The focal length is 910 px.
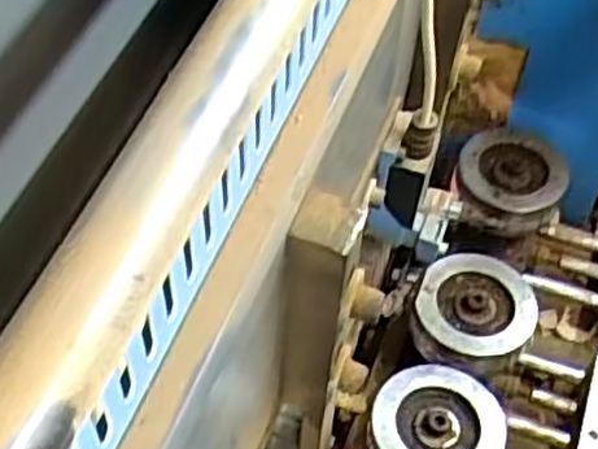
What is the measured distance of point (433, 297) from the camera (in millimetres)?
562

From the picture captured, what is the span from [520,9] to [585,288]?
203 millimetres

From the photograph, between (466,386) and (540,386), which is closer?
(466,386)

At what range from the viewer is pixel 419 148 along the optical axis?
0.457 m

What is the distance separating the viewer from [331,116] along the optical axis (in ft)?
1.083

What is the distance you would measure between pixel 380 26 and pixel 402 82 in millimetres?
108

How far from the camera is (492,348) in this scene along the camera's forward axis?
1.793 feet

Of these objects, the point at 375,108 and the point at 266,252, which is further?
the point at 375,108

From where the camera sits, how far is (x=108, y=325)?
5.53 inches

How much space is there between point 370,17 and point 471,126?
0.359 meters

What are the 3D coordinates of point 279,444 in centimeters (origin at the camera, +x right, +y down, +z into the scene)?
(-1.0, 11.3, 46.7)

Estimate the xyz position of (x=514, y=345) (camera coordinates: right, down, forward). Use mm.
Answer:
(128, 72, 550)

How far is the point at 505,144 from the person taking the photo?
64.1 cm

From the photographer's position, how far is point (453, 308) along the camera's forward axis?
56.3 cm

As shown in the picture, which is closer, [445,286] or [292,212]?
[292,212]

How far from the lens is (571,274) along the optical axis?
2.230 feet

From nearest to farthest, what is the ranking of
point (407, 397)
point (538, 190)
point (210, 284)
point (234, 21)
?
1. point (234, 21)
2. point (210, 284)
3. point (407, 397)
4. point (538, 190)

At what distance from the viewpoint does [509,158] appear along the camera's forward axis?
634mm

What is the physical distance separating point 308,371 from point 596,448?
27.2cm

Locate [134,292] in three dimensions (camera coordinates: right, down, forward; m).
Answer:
(-0.026, 0.011, 0.144)

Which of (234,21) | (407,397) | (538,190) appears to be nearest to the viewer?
(234,21)

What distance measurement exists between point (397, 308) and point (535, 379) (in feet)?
0.427

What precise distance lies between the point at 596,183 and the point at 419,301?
210 millimetres
